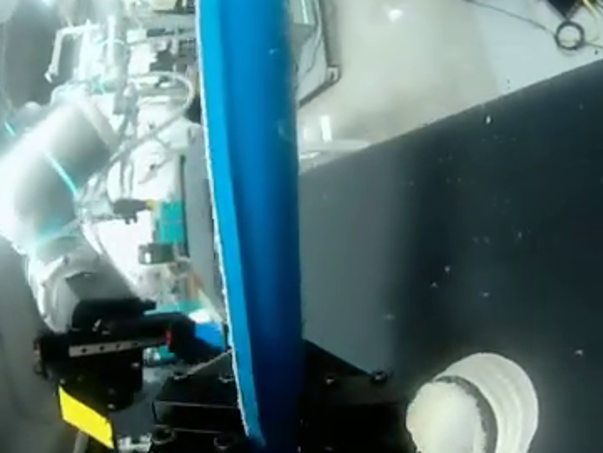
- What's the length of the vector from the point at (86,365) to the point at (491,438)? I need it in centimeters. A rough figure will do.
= 27
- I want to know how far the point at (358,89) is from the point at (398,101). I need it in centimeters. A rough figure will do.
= 31
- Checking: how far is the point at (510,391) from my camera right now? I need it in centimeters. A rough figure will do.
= 16
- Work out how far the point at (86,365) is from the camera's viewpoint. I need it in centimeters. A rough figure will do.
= 21
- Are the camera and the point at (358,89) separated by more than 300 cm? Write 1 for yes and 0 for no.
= 0
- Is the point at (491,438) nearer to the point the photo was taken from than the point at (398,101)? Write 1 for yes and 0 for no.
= 1
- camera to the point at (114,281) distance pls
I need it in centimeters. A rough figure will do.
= 29
